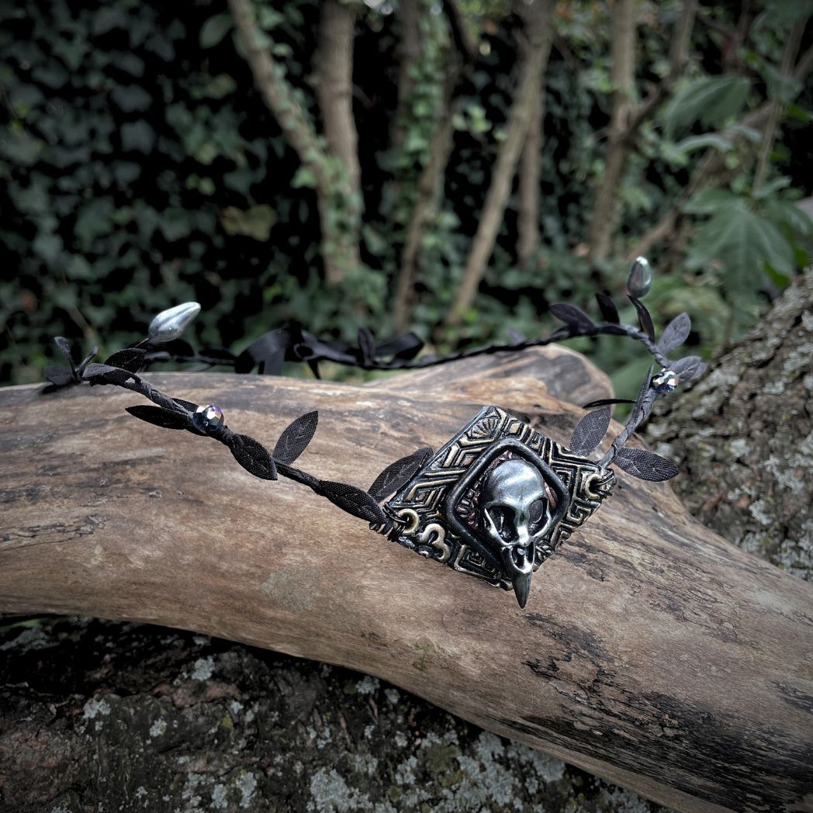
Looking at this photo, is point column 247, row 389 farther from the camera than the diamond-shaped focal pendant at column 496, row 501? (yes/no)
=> yes
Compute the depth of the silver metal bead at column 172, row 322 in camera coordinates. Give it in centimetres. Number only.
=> 25.8
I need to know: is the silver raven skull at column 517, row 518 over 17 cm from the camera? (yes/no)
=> yes
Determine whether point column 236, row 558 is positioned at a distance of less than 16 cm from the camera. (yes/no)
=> no
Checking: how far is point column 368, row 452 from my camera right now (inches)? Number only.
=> 10.3
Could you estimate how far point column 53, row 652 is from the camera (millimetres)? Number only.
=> 257
